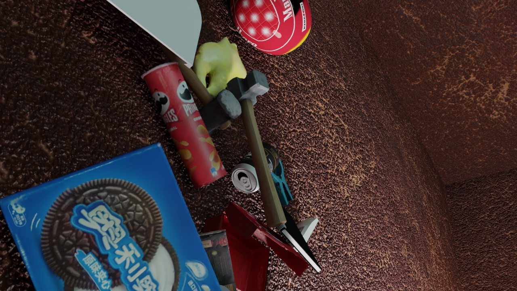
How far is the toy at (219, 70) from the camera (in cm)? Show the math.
Edge pixels: (200, 45), (226, 86)
Actual size across the line of sight ~ 11.2 cm
Apparent size = sqrt((226 - 200)**2 + (86 - 45)**2) = 49 px
Focal length ~ 370 px
Depth = focal length * actual size / apparent size = 370 * 11.2 / 49 = 84.6 cm
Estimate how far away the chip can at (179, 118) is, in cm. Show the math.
Edge pixels: (157, 65), (213, 182)
Actual size across the line of sight ~ 24.3 cm
Apparent size = sqrt((213 - 157)**2 + (182 - 65)**2) = 130 px
Depth = focal length * actual size / apparent size = 370 * 24.3 / 130 = 69.2 cm
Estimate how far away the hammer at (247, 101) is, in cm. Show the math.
Edge pixels: (237, 76), (282, 226)
Actual size across the line of sight ~ 31.7 cm
Apparent size = sqrt((282 - 237)**2 + (226 - 76)**2) = 157 px
Depth = focal length * actual size / apparent size = 370 * 31.7 / 157 = 74.7 cm
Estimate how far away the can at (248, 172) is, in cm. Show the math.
Edge pixels: (272, 145), (237, 190)
Actual size across the line of sight ~ 12.8 cm
Apparent size = sqrt((272 - 237)**2 + (190 - 145)**2) = 57 px
Depth = focal length * actual size / apparent size = 370 * 12.8 / 57 = 83.1 cm
